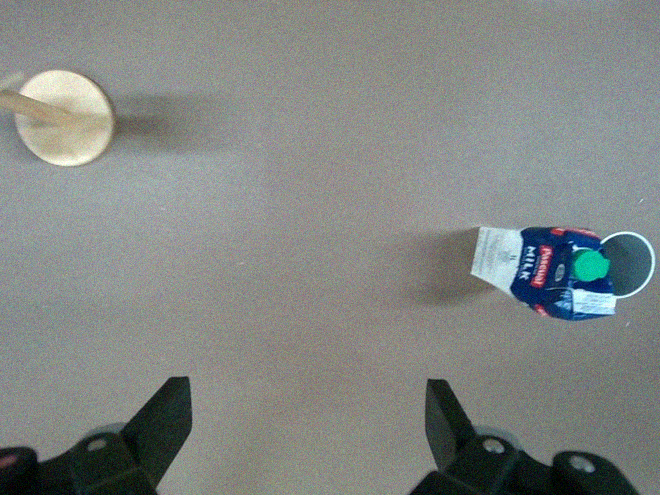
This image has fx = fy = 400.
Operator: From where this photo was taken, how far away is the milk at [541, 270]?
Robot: ~16.7 inches
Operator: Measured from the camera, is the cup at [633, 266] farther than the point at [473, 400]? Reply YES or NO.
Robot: NO
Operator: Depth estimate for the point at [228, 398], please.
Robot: ~23.5 inches
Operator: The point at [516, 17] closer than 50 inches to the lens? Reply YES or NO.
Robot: YES
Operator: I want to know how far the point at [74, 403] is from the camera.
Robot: ~23.3 inches
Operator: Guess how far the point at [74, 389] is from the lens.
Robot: ~23.2 inches
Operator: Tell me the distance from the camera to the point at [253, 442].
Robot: ~23.9 inches
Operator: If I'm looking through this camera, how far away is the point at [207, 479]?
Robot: ~24.2 inches
